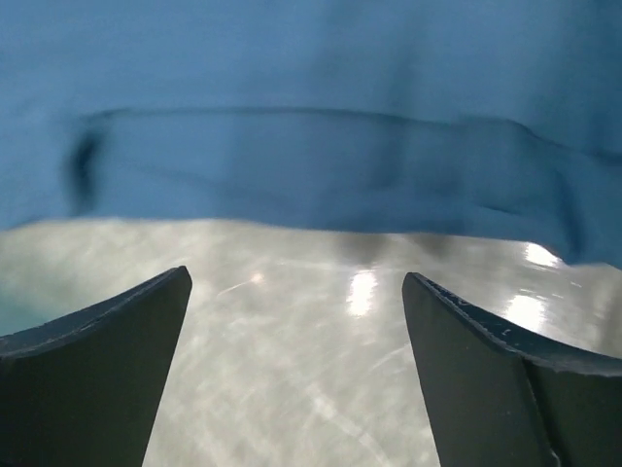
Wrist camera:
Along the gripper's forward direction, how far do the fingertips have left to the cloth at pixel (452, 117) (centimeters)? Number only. 11.1
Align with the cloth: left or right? right
